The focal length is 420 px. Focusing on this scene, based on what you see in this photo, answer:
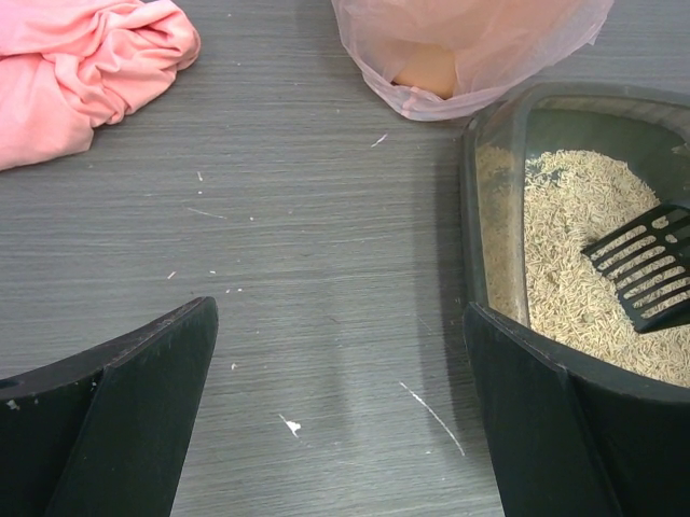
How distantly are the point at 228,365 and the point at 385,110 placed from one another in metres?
0.31

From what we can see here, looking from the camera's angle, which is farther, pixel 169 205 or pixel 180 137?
pixel 180 137

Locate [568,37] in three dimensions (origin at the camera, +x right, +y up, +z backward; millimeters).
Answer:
(191, 191, -356)

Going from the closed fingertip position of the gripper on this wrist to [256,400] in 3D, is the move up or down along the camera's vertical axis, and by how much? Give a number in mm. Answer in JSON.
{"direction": "down", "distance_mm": 96}

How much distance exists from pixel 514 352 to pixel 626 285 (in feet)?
1.19

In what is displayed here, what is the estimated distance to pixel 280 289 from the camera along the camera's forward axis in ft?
1.23

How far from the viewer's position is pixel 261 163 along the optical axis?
0.42 meters

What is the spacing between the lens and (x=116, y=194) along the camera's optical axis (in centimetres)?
38.6

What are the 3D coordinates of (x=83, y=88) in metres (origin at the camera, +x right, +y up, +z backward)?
(-0.224, 0.148, -0.358)

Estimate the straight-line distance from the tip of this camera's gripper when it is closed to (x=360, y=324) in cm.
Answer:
22.9

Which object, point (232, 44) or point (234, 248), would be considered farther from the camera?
point (232, 44)

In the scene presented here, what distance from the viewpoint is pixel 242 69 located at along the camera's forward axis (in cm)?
45.2

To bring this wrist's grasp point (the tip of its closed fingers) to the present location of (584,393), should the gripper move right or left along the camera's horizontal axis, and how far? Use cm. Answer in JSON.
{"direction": "right", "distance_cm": 4.6}

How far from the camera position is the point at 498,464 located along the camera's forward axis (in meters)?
0.12

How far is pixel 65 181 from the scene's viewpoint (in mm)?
384

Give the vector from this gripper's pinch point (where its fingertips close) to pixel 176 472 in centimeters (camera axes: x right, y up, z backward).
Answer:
(-4.4, -4.1, 3.4)

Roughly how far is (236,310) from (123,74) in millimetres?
243

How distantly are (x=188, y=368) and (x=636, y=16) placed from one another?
72.0 cm

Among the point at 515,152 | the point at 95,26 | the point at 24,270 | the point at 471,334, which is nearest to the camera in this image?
the point at 471,334

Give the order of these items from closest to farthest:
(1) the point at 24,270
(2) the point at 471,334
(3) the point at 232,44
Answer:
(2) the point at 471,334
(1) the point at 24,270
(3) the point at 232,44

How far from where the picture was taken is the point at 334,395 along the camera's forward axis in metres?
0.35

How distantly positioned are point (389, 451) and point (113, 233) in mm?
304

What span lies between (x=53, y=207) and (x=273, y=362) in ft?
0.80

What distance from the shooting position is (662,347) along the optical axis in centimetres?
39.0

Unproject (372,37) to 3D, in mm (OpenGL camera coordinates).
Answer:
(25, 206, -385)

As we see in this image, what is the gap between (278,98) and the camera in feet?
1.46

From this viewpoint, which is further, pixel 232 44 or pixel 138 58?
pixel 232 44
